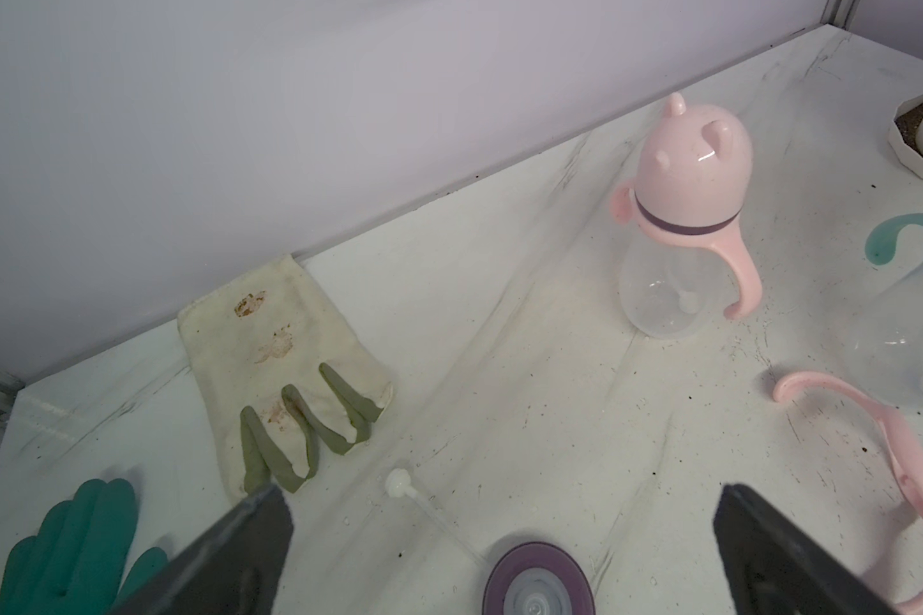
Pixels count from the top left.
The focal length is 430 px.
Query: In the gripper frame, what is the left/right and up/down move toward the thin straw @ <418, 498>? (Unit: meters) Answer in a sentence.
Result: The sideways and vertical offset from the gripper's axis to the thin straw @ <418, 498> is 0.068 meters to the left and 0.203 meters down.
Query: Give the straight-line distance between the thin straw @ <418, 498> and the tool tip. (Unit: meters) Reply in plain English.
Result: Straight-line range from the fingertips to the thin straw @ <418, 498>: 0.262 meters.
